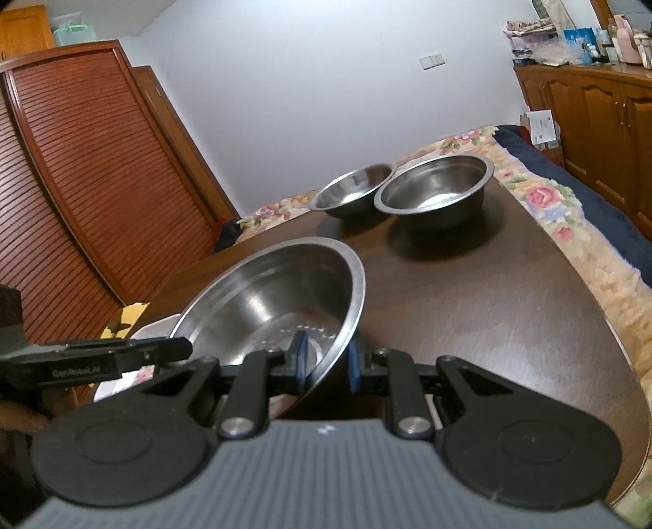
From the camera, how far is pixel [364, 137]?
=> The camera is 204.5 cm from pixel [364, 137].
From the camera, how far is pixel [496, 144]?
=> The camera is 106.1 cm from pixel [496, 144].
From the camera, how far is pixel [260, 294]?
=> The camera is 23.2 cm from pixel [260, 294].
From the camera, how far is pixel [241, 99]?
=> The camera is 200.0 cm from pixel [241, 99].
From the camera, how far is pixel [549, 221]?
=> The camera is 57.8 cm from pixel [549, 221].
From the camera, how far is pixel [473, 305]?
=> The camera is 19.3 cm from pixel [473, 305].
